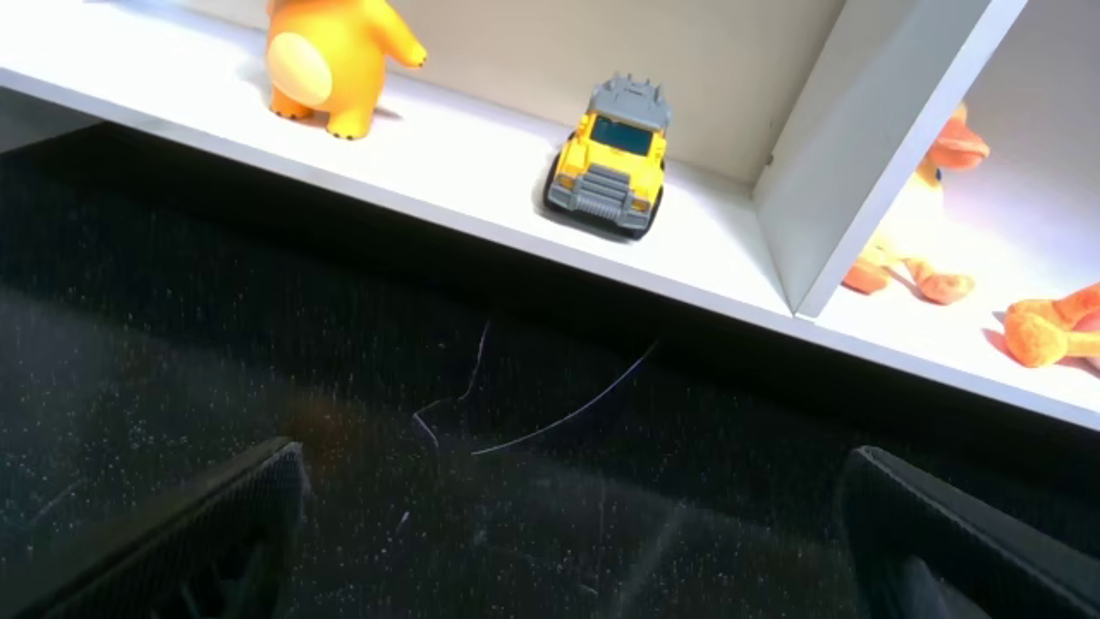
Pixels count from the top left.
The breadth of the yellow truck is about 2.1 in.
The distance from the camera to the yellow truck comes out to 11.6 in.
